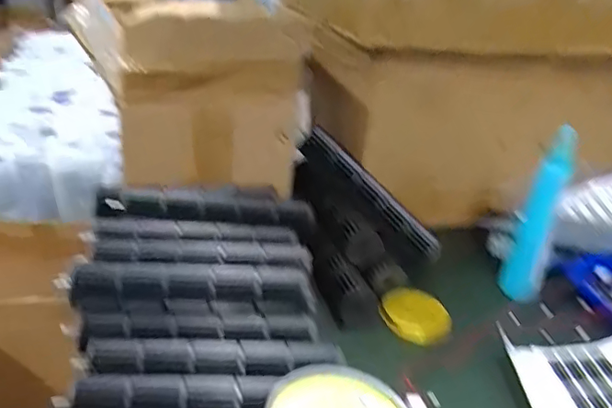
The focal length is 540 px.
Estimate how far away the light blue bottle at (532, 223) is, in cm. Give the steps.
Endpoints: (571, 126), (513, 300)
Real size ~ 21.2 cm
Apparent size = sqrt((571 - 513)**2 + (300 - 126)**2) = 183 px
Distance = focal length * real size / apparent size = 540 * 21.2 / 183 = 62.6 cm
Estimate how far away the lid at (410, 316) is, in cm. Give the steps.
Endpoints: (380, 316), (450, 316)
Real size ~ 7.8 cm
Apparent size = 450 - 380 = 70 px
Distance = focal length * real size / apparent size = 540 * 7.8 / 70 = 60.2 cm
